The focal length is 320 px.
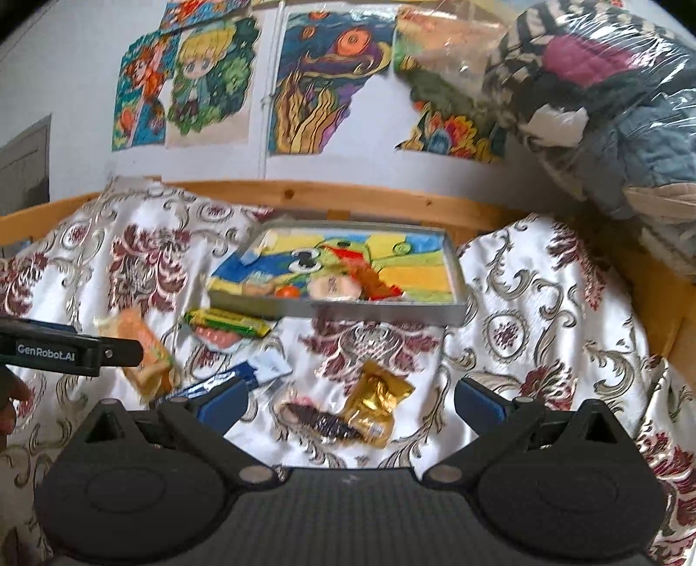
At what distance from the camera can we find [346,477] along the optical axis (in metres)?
0.056

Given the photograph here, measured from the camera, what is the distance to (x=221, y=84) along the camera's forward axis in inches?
23.95

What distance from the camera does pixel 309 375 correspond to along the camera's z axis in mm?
355

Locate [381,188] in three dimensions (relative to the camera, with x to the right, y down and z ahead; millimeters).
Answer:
(59, -223, 604)

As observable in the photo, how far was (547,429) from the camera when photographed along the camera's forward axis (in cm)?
7.2

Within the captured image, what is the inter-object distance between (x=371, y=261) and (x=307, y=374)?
0.247 m

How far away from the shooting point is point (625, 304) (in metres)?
0.338

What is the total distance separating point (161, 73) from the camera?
60.5cm

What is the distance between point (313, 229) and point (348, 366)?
0.337 m

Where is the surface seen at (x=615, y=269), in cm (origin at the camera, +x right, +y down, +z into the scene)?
(44.1, -5.5, 40.2)

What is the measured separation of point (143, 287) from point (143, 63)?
0.767m

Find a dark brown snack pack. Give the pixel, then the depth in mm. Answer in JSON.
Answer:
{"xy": [317, 420], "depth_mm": 306}

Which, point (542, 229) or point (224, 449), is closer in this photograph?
point (224, 449)

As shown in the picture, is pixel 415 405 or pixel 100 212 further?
pixel 100 212

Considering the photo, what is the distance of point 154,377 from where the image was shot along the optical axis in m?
0.288

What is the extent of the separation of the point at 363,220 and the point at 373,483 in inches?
23.86

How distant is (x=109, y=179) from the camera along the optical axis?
0.741m

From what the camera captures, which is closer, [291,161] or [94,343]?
[94,343]
